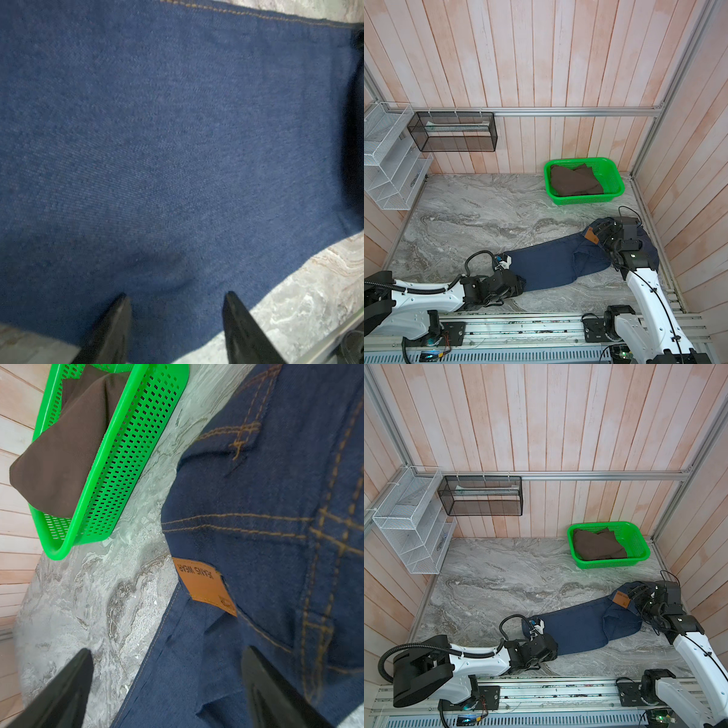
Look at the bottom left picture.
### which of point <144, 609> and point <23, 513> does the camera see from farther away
Point <23, 513>.

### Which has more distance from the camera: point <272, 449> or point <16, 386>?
Point <16, 386>.

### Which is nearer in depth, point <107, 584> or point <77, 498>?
Point <77, 498>.

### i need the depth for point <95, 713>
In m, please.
Roughly 0.385 meters.

